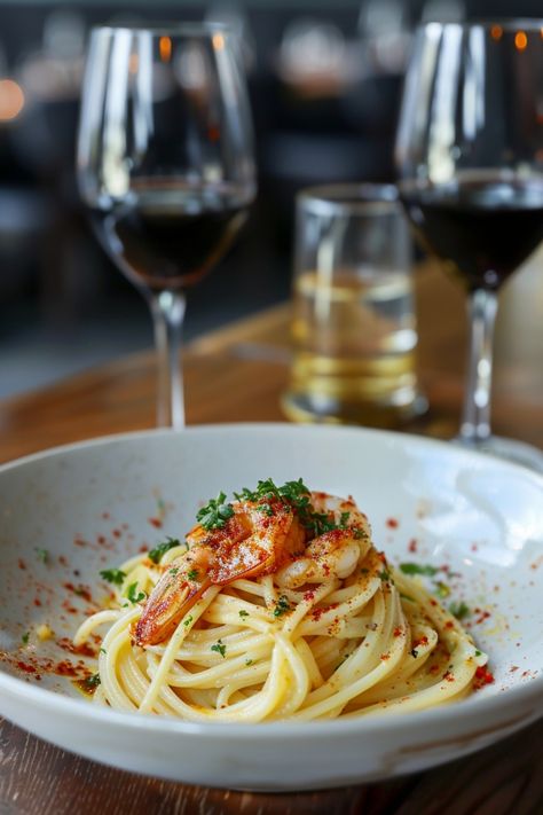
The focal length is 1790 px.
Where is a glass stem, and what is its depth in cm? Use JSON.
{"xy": [479, 367], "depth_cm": 85.9}
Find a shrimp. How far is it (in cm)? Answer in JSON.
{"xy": [221, 562], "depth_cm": 61.8}
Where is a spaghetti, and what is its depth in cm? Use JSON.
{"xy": [277, 621], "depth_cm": 61.7}
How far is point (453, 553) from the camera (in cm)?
68.7
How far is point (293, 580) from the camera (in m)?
0.621
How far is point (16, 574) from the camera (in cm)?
65.5
